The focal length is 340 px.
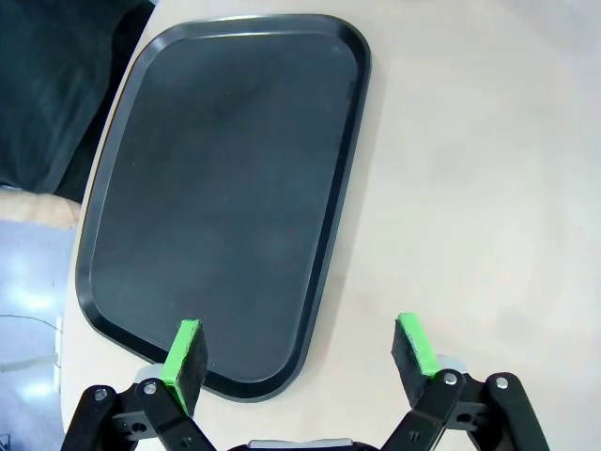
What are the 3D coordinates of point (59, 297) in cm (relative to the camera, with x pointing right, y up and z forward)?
(-128.2, -35.1, 147.0)

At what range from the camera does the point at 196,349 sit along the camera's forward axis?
123 millimetres

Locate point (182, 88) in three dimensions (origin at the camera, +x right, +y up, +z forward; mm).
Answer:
(-120, 146, 313)

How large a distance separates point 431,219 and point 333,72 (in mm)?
148

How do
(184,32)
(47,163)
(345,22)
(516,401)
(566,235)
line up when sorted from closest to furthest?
(516,401) < (566,235) < (345,22) < (184,32) < (47,163)

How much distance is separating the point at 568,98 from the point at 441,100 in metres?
0.125

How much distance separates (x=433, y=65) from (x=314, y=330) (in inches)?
9.48

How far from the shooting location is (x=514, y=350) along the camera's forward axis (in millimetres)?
213

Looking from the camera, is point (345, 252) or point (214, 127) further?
point (214, 127)

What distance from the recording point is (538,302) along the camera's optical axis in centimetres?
21.2

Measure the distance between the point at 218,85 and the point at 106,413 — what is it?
29.5 centimetres

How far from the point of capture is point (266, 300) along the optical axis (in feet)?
0.872

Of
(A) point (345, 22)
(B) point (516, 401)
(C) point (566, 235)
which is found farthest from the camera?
(A) point (345, 22)

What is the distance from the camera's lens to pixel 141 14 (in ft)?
1.207

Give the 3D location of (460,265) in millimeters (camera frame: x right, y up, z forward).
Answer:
(119, -25, 232)

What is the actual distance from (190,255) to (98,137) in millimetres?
266

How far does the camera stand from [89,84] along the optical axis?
1.136ft

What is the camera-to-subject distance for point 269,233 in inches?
10.66

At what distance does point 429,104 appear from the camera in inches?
9.80

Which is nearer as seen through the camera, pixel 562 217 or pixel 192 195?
pixel 562 217

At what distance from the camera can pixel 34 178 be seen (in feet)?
1.220

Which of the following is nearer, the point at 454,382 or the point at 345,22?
the point at 454,382

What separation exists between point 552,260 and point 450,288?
89 mm
